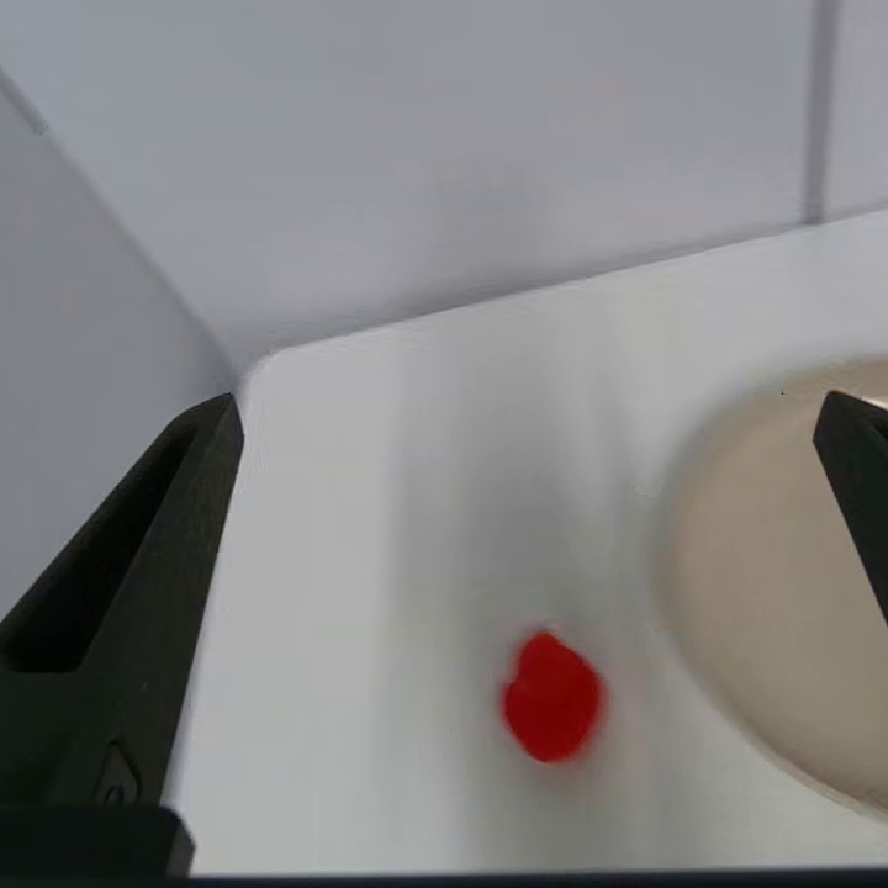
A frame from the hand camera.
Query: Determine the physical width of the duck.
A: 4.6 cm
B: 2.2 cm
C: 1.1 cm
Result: A
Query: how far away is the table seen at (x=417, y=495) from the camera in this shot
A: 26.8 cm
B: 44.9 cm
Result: B
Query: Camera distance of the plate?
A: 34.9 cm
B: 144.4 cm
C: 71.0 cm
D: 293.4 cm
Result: A
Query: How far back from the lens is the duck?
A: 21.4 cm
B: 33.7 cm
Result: B
